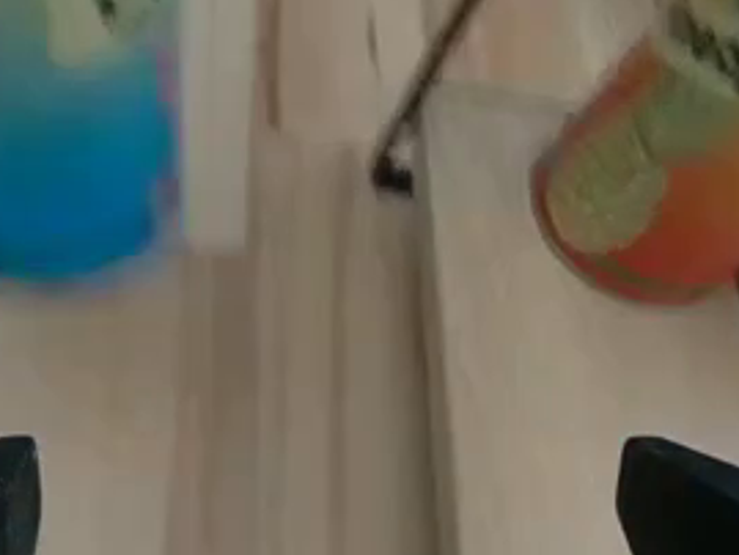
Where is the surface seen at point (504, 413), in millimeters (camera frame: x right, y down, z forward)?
(35, 36, 241)

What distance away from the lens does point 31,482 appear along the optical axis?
97 mm

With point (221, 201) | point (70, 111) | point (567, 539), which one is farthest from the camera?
point (221, 201)

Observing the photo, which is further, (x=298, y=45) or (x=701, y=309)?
(x=298, y=45)

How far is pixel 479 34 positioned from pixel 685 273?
16.0 cm

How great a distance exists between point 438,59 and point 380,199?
60mm

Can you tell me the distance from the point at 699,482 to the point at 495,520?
0.450 feet

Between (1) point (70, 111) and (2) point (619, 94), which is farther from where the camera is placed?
(2) point (619, 94)

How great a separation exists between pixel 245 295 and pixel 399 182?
7.5 cm

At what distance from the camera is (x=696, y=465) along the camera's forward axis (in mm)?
98

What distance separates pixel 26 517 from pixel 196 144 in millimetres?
223

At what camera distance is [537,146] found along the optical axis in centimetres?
29.0

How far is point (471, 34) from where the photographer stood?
0.373m

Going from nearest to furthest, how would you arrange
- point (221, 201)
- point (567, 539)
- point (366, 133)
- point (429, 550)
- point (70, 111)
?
point (70, 111), point (567, 539), point (429, 550), point (221, 201), point (366, 133)

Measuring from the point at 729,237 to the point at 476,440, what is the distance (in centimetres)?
8.4

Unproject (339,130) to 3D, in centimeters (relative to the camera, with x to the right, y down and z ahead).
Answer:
(-1.2, -5.3, 32.7)

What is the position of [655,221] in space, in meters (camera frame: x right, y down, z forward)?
(0.074, -0.015, 0.245)

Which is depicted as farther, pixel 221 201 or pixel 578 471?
pixel 221 201

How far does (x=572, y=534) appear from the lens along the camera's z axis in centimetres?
23.0

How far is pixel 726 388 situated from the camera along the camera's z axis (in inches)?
10.58

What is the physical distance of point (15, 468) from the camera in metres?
0.091

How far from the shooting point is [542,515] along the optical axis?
0.230m

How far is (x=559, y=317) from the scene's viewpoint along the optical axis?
0.261 m
